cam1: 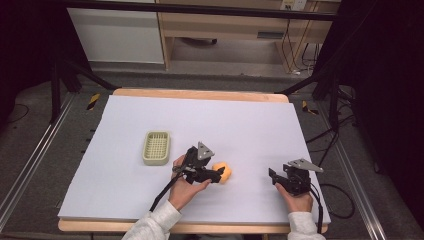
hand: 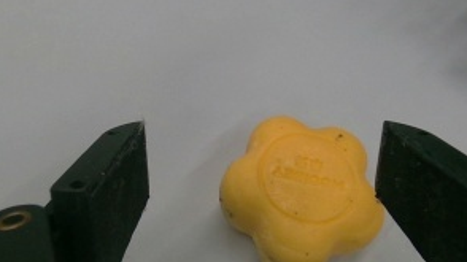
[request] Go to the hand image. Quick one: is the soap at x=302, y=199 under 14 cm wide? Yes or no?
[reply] Yes.
